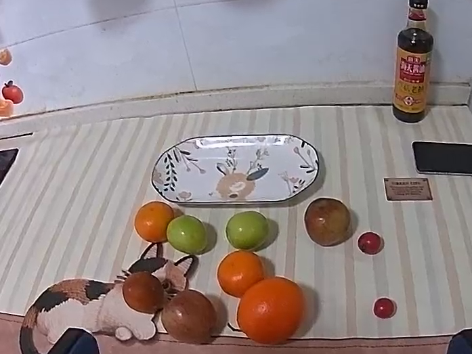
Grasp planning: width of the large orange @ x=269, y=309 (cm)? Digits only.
7.8

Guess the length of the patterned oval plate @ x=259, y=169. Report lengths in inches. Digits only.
11.1

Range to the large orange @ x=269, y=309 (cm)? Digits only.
47.7

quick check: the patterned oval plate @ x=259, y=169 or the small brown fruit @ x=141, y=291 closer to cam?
small brown fruit

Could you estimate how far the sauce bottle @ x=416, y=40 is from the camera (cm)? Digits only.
63.9

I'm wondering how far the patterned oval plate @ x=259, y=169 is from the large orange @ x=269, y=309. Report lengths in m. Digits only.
0.295

